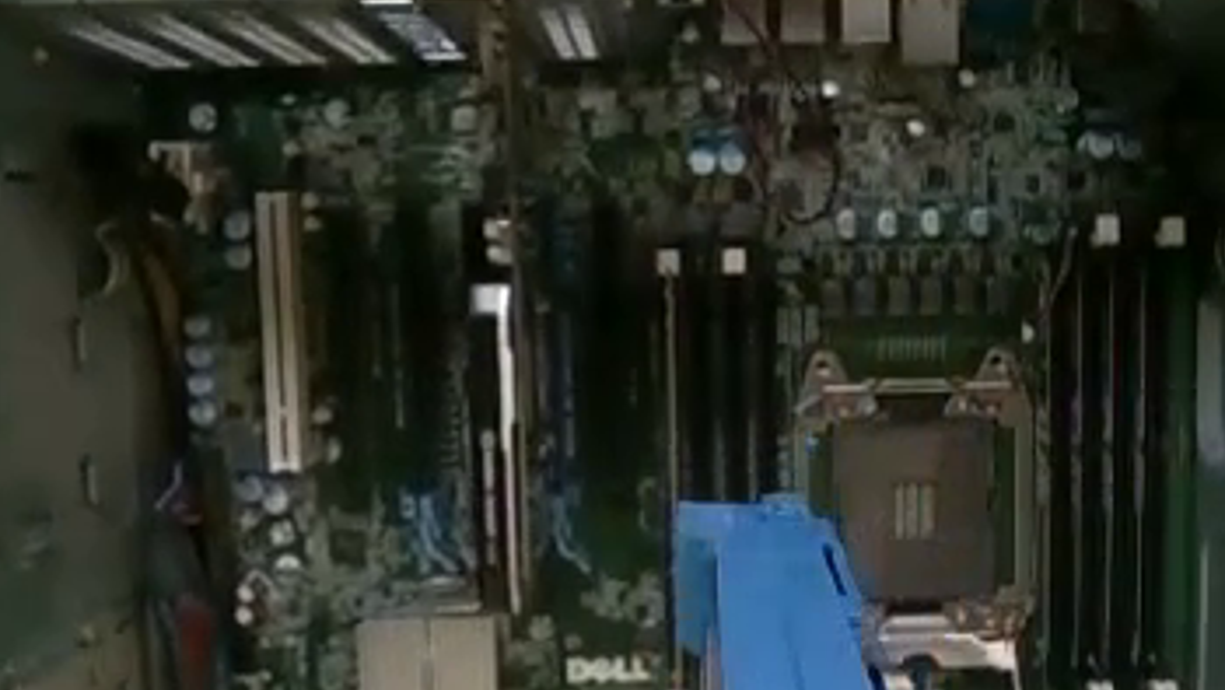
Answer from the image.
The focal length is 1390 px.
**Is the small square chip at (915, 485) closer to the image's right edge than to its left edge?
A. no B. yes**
B

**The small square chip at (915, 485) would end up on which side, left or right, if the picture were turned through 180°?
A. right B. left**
B

